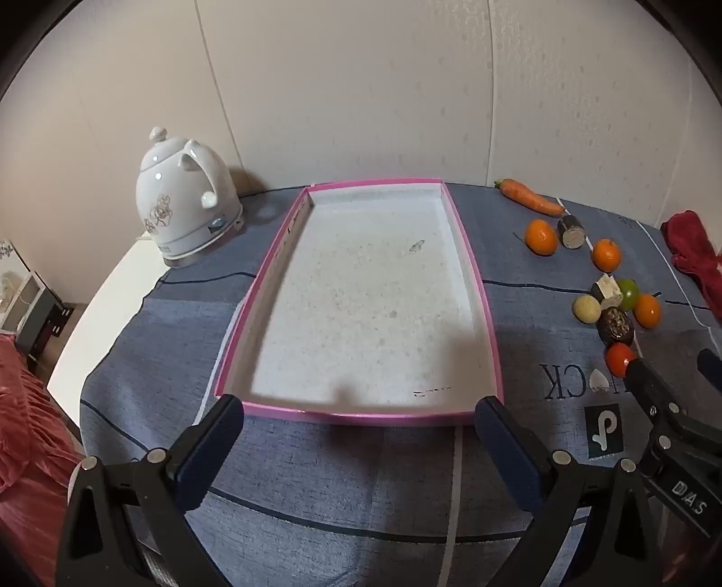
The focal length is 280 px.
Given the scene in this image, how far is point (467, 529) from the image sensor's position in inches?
4.71

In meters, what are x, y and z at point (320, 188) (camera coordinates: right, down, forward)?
(-0.052, -0.175, 0.355)

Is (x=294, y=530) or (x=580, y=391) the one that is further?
(x=580, y=391)

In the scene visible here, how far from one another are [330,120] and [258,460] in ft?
1.352

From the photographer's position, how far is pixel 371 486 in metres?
0.148

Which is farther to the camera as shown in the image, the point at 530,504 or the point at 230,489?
the point at 230,489

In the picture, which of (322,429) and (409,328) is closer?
(322,429)

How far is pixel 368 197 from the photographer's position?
352mm

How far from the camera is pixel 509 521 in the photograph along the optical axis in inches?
4.59

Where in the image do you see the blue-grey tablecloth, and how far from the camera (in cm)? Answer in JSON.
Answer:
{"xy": [343, 478], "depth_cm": 15.4}

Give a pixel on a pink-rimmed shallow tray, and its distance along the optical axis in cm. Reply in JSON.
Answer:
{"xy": [491, 343], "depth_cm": 16.9}

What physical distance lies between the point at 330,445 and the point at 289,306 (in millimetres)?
134

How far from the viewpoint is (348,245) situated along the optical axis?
29.8 centimetres

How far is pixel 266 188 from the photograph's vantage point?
429 mm

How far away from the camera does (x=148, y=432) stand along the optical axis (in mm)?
177

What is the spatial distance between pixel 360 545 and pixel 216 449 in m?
0.116

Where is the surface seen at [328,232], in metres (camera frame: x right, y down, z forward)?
(-0.035, -0.098, 0.319)

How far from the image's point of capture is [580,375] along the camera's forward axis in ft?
0.549

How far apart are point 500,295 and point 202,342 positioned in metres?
0.285
